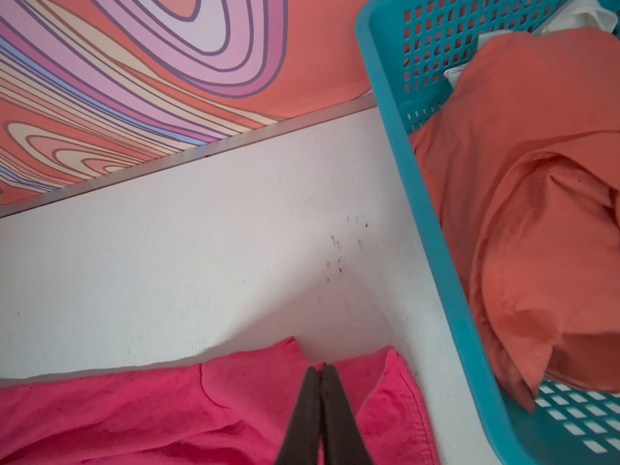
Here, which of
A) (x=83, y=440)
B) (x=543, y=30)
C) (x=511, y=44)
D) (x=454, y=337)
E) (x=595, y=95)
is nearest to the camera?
(x=454, y=337)

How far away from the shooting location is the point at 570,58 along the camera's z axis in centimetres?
19.4

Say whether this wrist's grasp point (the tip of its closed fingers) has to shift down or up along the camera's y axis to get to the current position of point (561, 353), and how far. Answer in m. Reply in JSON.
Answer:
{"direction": "down", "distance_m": 0.026}

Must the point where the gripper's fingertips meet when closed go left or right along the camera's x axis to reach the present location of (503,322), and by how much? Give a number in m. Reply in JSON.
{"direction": "right", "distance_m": 0.127}

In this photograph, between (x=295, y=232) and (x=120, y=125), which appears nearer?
(x=295, y=232)

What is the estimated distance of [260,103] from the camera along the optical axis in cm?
35.4

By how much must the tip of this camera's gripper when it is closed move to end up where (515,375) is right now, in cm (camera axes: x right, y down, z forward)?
(12.7, 3.3, 6.4)

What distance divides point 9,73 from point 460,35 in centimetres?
48.5

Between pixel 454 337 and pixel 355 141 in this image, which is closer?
pixel 454 337

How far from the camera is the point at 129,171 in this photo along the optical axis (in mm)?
436

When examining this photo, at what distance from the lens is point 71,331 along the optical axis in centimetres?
35.6

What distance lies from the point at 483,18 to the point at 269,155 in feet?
0.88

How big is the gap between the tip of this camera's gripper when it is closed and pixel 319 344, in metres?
0.18

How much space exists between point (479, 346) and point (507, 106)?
0.17 metres

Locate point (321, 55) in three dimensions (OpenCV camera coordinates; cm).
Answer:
(1.4, -19.3, 30.2)

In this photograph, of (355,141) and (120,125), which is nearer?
(355,141)

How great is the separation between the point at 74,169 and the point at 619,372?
0.66 metres

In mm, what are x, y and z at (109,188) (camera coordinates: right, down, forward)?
(-310, -64, 415)

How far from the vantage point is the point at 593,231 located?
0.522 feet

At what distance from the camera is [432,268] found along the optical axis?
0.16 metres

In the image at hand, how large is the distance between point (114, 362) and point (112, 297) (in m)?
0.08

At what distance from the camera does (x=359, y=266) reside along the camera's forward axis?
276mm

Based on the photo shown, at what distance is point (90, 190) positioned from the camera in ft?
1.47

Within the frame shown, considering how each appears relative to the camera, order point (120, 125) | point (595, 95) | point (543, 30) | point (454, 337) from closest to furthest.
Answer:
point (454, 337), point (595, 95), point (543, 30), point (120, 125)

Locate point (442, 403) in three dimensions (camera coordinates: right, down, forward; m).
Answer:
(0.116, 0.140, 0.223)

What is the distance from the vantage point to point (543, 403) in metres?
0.17

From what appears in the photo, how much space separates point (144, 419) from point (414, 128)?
0.42m
